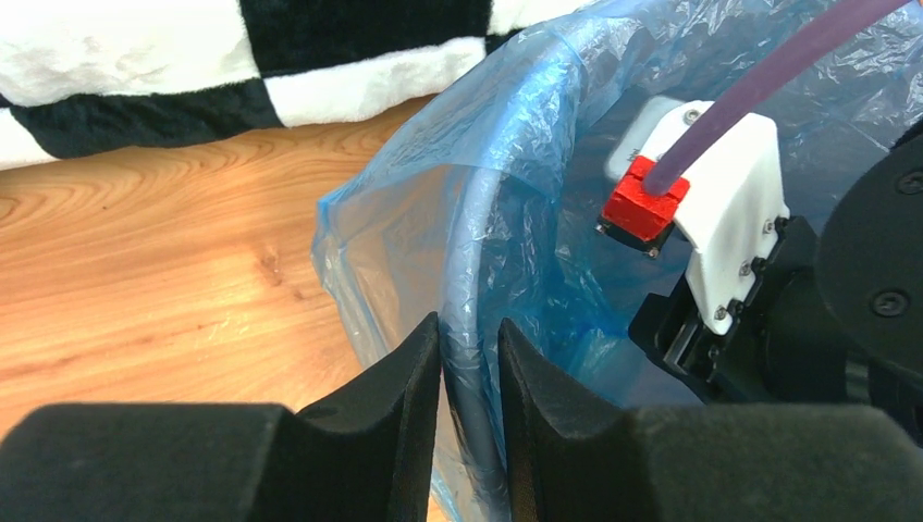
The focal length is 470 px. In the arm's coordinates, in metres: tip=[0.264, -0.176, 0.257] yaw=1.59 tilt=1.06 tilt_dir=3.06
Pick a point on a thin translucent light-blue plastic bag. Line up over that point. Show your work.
Thin translucent light-blue plastic bag: at (456, 234)
Spot straight below the gripper: (467, 324)
Gap right in the image ≈ -0.009 m
Gap up in the image ≈ 0.022 m
Image right, in the arm's axes = (cos(yaw), sin(yaw)) = (cos(1.59), sin(1.59)) = (-0.019, 1.000)
Image up, in the arm's axes = (-sin(yaw), cos(yaw)) = (-1.000, -0.019)
Move = gap right × image right + gap up × image up = -0.009 × (-0.019, 1.000) + 0.022 × (-1.000, -0.019) = (-0.022, -0.009) m
New position = tip + move = (0.264, -0.176) + (-0.022, -0.009) = (0.242, -0.185) m
Distance to move = √((-0.022)² + (-0.009)²) = 0.024 m
Lined up before moving (within 0.02 m)? 0.024 ≥ 0.02, so no
